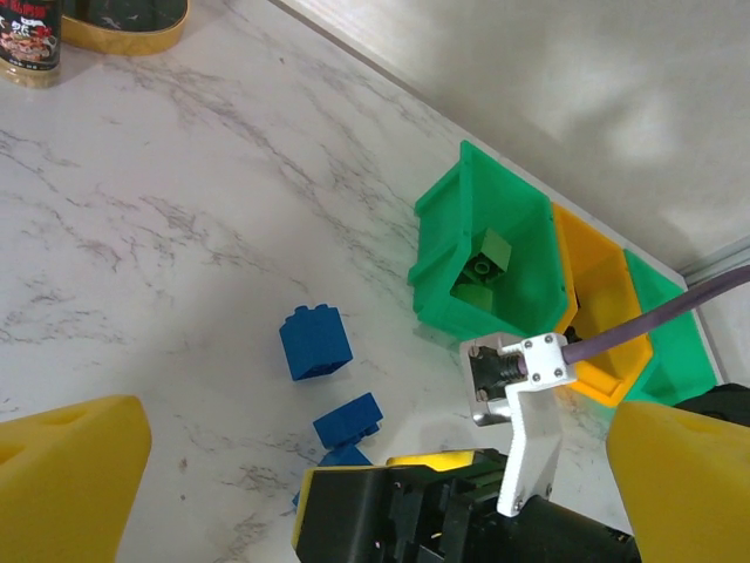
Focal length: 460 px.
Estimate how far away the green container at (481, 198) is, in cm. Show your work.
Real span ≈ 13.5 cm
Opposite edges: (418, 249), (554, 230)
Span in pixels = sqrt((554 - 418)^2 + (249 - 230)^2) = 137 px
Depth = focal length * real span / span in pixels = 460 * 13.5 / 137 = 45.3 cm
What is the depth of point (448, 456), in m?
0.272
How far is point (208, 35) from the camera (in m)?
0.430
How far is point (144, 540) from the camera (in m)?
0.224
